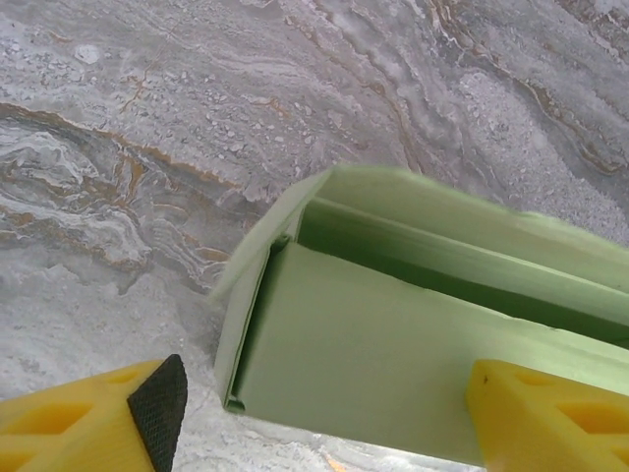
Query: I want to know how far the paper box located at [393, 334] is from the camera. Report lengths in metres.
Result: 0.092 m
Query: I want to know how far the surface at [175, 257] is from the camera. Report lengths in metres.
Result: 0.177 m
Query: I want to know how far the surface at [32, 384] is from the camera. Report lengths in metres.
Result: 0.154 m
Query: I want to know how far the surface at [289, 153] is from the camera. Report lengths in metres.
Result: 0.201 m
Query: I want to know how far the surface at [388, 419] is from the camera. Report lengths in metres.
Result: 0.088 m
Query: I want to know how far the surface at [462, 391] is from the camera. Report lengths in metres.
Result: 0.093 m
